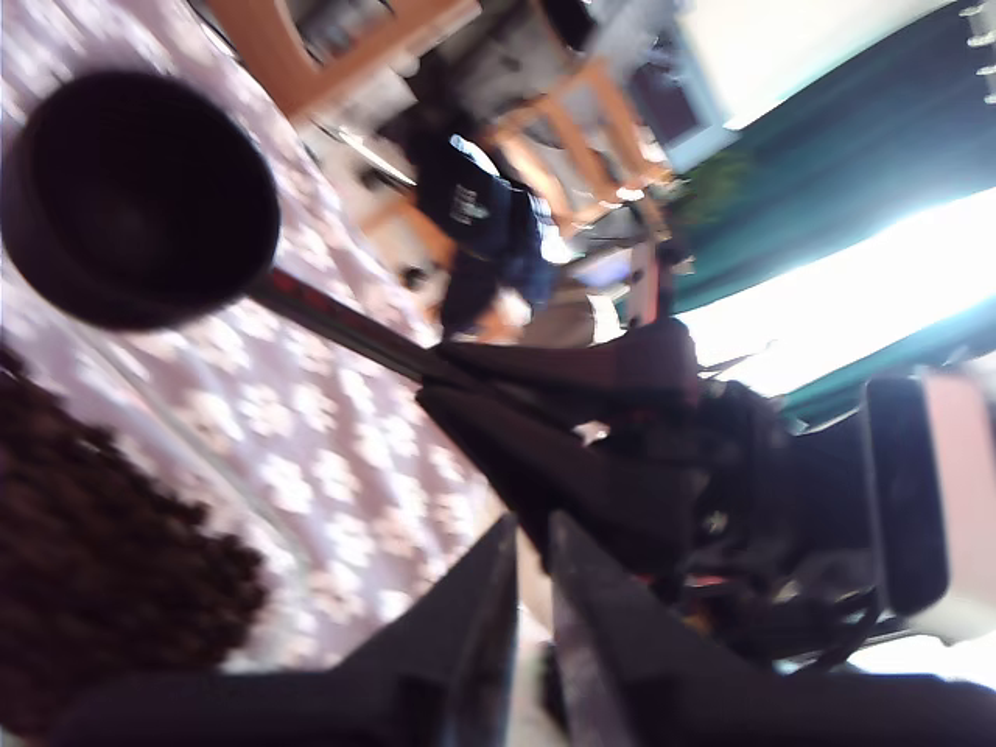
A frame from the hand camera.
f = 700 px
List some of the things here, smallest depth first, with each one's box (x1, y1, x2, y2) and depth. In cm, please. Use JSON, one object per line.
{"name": "wooden chair", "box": [209, 0, 481, 120], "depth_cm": 58.8}
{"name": "green curtain", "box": [675, 6, 996, 311], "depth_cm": 313.4}

